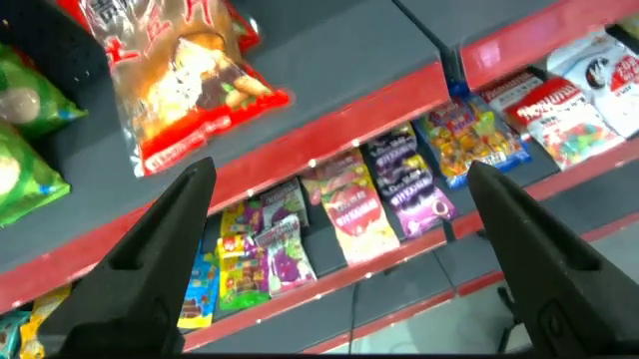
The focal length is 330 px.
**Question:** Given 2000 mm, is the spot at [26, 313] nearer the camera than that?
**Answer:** Yes

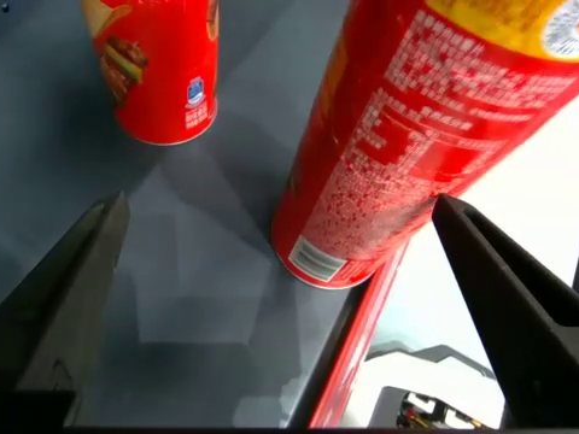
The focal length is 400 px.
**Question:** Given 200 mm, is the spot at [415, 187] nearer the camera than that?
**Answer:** Yes

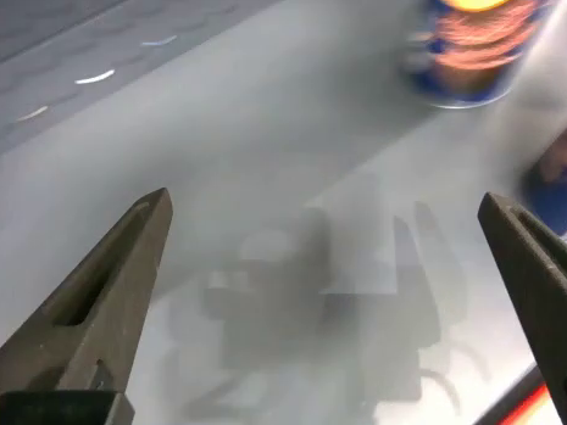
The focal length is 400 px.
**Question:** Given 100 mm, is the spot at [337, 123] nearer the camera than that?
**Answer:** No

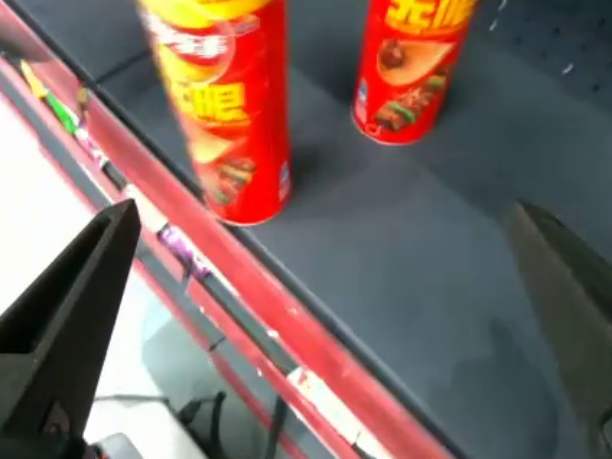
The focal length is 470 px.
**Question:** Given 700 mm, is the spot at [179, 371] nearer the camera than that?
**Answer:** No

